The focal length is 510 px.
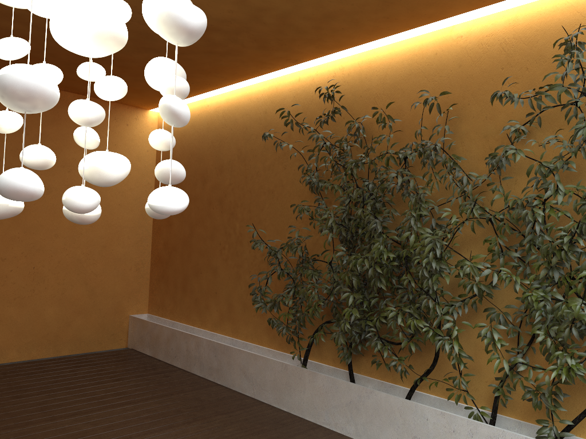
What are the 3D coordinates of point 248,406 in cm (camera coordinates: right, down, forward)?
(-38, 158, 430)

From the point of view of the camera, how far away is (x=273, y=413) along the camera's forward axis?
13.6ft

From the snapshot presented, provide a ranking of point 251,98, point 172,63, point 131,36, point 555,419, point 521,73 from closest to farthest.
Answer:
point 172,63
point 555,419
point 521,73
point 131,36
point 251,98

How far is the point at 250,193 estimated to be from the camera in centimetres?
510

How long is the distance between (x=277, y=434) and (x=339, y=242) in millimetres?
1556

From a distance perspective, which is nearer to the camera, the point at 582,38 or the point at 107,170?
the point at 107,170

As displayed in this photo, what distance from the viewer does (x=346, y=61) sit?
4278mm

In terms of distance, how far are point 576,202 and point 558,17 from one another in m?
1.17

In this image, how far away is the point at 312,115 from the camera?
4539 mm

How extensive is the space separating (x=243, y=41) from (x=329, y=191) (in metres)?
1.40

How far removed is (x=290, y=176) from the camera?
15.4ft

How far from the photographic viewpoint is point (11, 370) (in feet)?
16.5

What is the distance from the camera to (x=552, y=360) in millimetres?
2763

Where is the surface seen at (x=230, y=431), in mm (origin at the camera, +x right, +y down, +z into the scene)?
(-455, 1560, 3723)

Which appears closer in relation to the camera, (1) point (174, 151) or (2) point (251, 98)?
(2) point (251, 98)

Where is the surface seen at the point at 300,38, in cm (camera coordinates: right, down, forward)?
(6, -140, 392)

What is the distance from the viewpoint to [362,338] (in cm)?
370

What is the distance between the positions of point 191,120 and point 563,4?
13.3 ft

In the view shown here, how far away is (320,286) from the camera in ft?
12.2

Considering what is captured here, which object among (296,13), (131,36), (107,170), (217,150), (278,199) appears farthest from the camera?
(217,150)

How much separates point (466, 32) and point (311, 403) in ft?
9.81

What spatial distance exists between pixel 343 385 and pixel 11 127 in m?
3.11

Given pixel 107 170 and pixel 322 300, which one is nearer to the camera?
pixel 107 170
